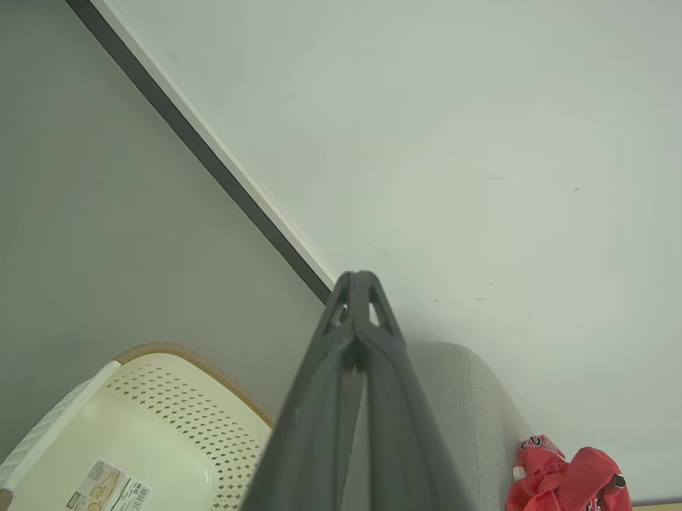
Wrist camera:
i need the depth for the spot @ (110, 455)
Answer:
16.0 in.
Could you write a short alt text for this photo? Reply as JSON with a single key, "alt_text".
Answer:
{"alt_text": "A grey gripper points toward a pale wall, with a cream basket at lower left and a red patterned cloth at lower right."}
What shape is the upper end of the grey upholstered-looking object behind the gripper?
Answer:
Rounded at the corners
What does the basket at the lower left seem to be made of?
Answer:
It seems to be made of plastic.
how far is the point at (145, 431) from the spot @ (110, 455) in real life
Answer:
1.8 in.
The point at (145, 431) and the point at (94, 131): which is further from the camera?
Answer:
The point at (94, 131).
